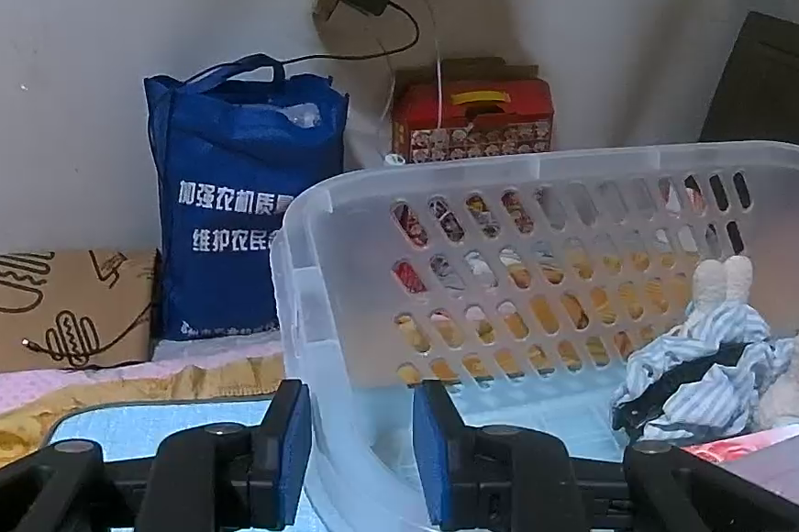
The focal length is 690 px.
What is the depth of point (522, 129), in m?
1.096
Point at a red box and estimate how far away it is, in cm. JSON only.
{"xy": [489, 118], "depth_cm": 106.9}
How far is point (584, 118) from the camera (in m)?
1.198
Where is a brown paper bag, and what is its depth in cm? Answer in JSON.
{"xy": [76, 308], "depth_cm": 91.2}
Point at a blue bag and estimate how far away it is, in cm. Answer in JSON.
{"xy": [234, 160], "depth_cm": 85.9}
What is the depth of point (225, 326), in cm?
93.7
